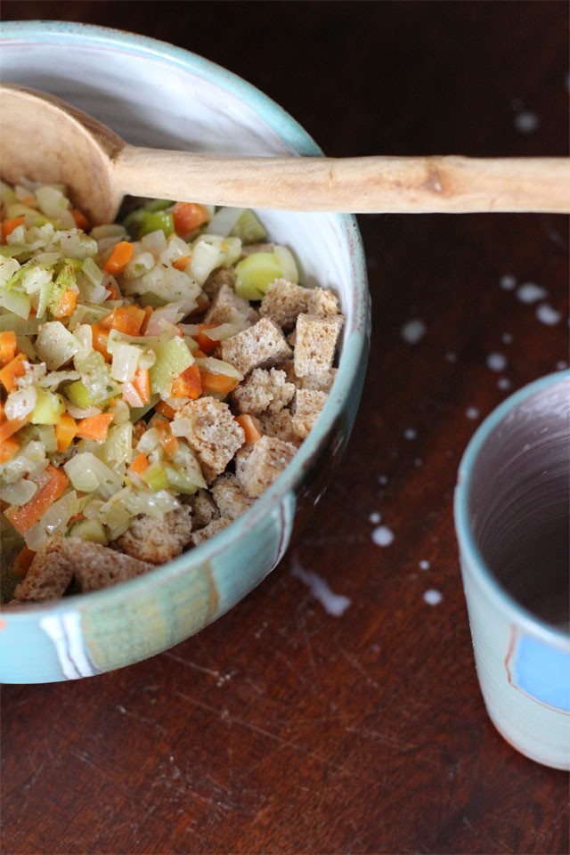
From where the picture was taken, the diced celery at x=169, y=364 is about 15.7 in away.
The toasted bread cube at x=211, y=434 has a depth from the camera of 15.5 in.
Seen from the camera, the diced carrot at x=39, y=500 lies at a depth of 15.4 in.
